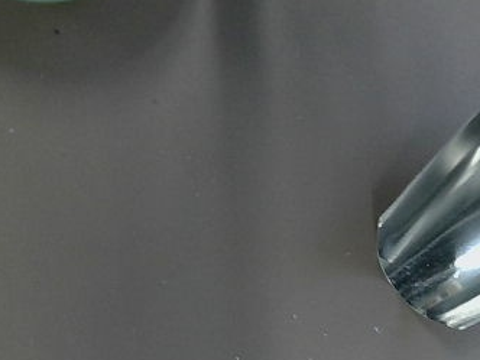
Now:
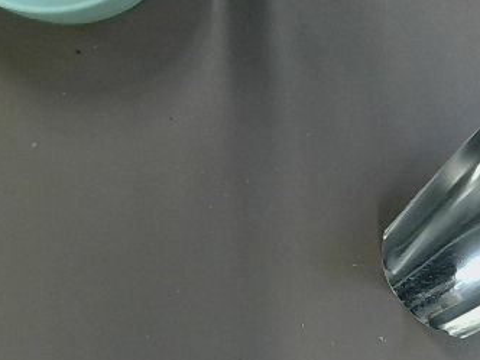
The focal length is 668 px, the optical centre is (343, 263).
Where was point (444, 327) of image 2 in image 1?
[442, 318]
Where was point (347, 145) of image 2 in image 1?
[340, 128]
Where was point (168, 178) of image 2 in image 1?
[153, 164]
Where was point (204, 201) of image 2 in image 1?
[191, 188]
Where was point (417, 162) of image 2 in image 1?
[413, 146]
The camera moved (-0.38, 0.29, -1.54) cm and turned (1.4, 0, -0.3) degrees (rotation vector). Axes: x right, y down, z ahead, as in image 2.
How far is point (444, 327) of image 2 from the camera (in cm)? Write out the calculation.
Match in image 1: (442, 318)
Lens distortion: small
Corrected for the turn = (442, 318) rotated by (-1.4, 0, 0.3) degrees = (442, 335)
Shift in y = 335 - 327 = 8 px, too small to triangulate
Depth by eye ≈ 35.8 cm
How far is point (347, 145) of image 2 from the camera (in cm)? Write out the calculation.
Match in image 1: (340, 128)
Lens distortion: small
Corrected for the turn = (340, 128) rotated by (-1.4, 0, 0.3) degrees = (341, 145)
Shift in x = 341 - 347 = -6 px, too small to triangulate
Depth by eye ≈ 37.4 cm
